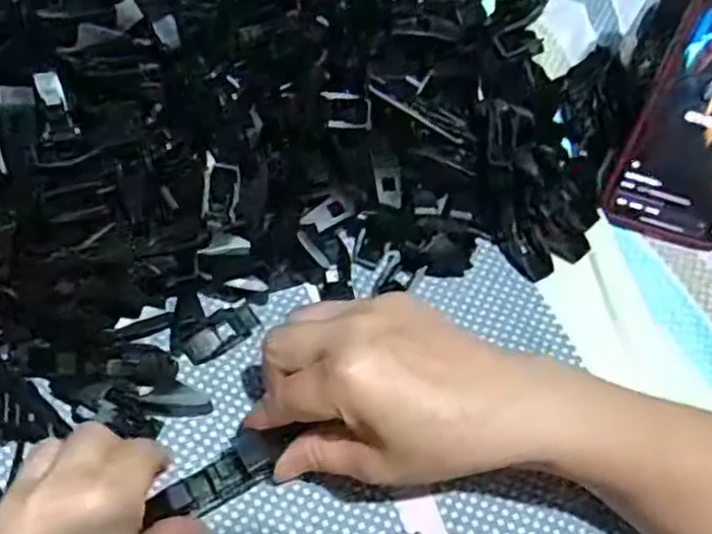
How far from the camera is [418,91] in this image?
0.418 m

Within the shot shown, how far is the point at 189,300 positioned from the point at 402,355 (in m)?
0.134

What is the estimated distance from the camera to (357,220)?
39.6 centimetres

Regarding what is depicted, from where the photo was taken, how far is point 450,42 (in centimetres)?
43.5

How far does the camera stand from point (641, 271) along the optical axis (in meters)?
0.412

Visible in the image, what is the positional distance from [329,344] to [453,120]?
19.8 centimetres

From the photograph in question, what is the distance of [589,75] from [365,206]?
186 millimetres

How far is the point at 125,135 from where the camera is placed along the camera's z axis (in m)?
0.356

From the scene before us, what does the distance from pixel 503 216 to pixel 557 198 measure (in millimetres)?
34

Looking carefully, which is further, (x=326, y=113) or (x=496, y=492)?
(x=326, y=113)

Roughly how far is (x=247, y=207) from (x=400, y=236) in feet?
0.283

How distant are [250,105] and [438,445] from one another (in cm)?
22.3

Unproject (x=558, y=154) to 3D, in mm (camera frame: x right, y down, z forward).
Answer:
(119, -65, 437)

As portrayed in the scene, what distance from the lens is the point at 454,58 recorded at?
1.415 feet

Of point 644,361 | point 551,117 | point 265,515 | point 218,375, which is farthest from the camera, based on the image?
point 551,117

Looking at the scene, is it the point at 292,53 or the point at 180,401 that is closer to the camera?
the point at 180,401

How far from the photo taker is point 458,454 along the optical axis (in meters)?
0.262

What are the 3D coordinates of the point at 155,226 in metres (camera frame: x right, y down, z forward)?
(-0.103, -0.020, 0.349)

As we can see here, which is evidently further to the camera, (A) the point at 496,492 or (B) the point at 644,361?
(B) the point at 644,361

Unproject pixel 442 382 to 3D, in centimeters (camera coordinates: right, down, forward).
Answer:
(3.2, 4.5, 26.4)

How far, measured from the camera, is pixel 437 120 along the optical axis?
41.5 cm

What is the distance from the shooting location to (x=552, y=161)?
426 mm

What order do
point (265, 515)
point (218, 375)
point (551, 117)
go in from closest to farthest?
1. point (265, 515)
2. point (218, 375)
3. point (551, 117)
